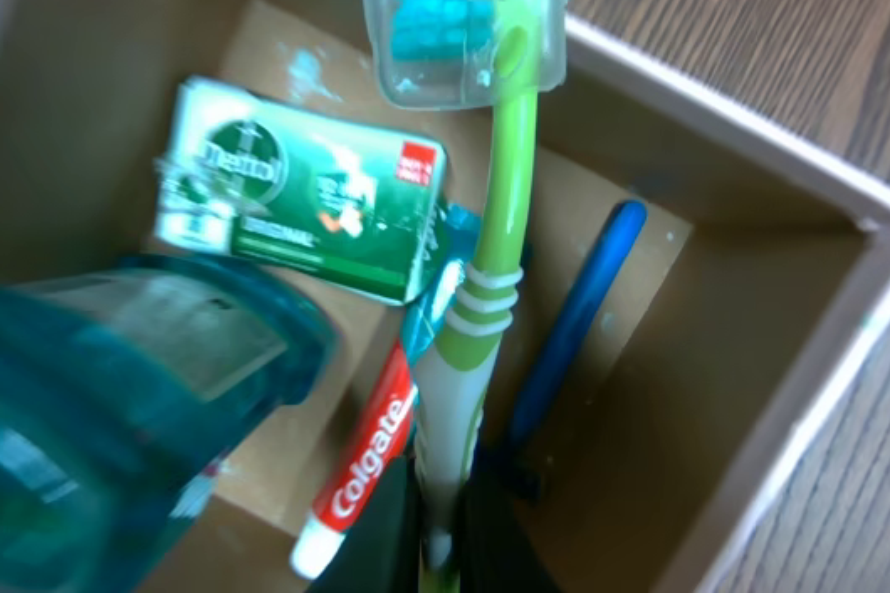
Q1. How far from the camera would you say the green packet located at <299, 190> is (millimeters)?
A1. about 172 millimeters

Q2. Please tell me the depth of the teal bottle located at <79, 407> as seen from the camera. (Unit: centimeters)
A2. about 9.1 centimeters

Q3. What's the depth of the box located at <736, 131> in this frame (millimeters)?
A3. about 98 millimeters

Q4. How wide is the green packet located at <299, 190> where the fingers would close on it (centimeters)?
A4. about 4.9 centimeters

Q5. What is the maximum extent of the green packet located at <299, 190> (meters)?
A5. about 0.089 meters

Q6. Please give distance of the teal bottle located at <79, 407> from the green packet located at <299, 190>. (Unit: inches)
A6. about 3.8 inches

